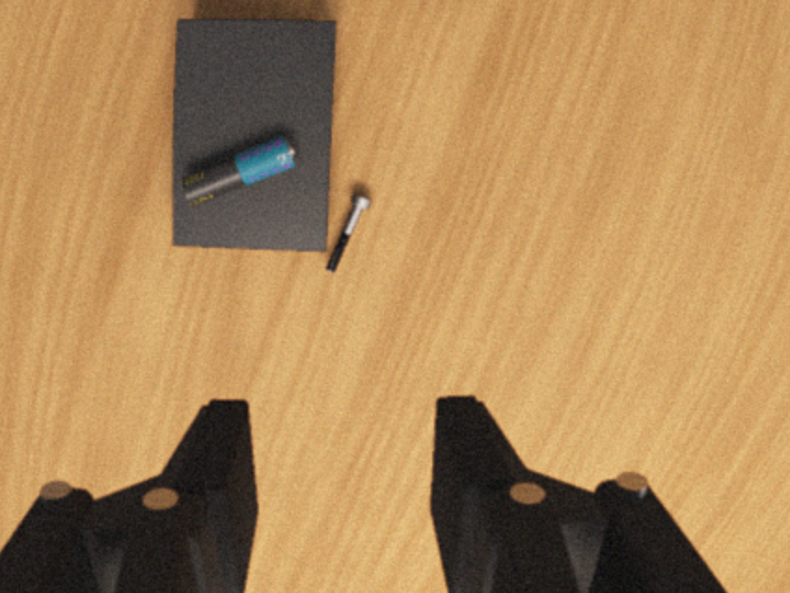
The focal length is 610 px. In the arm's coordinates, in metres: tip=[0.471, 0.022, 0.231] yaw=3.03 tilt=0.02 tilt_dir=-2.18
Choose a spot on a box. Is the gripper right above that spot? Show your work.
Box: at (250, 109)
Spot straight below the gripper: (336, 232)
Error right in the picture ≈ -0.038 m
Error up in the picture ≈ 0.063 m
Picture right, in the arm's axes = (cos(yaw), sin(yaw)) = (cos(3.03), sin(3.03)) = (-0.994, 0.111)
Picture up, in the arm's axes = (-sin(yaw), cos(yaw)) = (-0.111, -0.994)
Move = error right × picture right + error up × picture up = -0.038 × (-0.994, 0.111) + 0.063 × (-0.111, -0.994) = (0.031, -0.067) m
Goal = tip + move = (0.471, 0.022) + (0.031, -0.067) = (0.502, -0.045) m
Distance to move = √(0.031² + (-0.067)²) = 0.074 m
Lined up (within 0.02 m)? 0.074 ≥ 0.02, so no
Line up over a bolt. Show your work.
Bolt: at (349, 228)
Spot straight below the gripper: (336, 232)
Error right in the picture ≈ 0.006 m
Error up in the picture ≈ 0.004 m
Picture right, in the arm's axes = (cos(yaw), sin(yaw)) = (cos(3.03), sin(3.03)) = (-0.994, 0.111)
Picture up, in the arm's axes = (-sin(yaw), cos(yaw)) = (-0.111, -0.994)
Move = error right × picture right + error up × picture up = 0.006 × (-0.994, 0.111) + 0.004 × (-0.111, -0.994) = (-0.006, -0.003) m
Goal = tip + move = (0.471, 0.022) + (-0.006, -0.003) = (0.465, 0.019) m
Distance to move = √((-0.006)² + (-0.003)²) = 0.007 m
Lined up before the move (within 0.02 m)? 0.007 < 0.02, so yes
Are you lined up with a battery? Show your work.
Battery: at (239, 170)
Spot straight below the gripper: (336, 232)
Error right in the picture ≈ -0.042 m
Error up in the picture ≈ 0.037 m
Picture right, in the arm's axes = (cos(yaw), sin(yaw)) = (cos(3.03), sin(3.03)) = (-0.994, 0.111)
Picture up, in the arm's axes = (-sin(yaw), cos(yaw)) = (-0.111, -0.994)
Move = error right × picture right + error up × picture up = -0.042 × (-0.994, 0.111) + 0.037 × (-0.111, -0.994) = (0.038, -0.041) m
Goal = tip + move = (0.471, 0.022) + (0.038, -0.041) = (0.509, -0.019) m
Distance to move = √(0.038² + (-0.041)²) = 0.056 m
Lined up (within 0.02 m)? 0.056 ≥ 0.02, so no
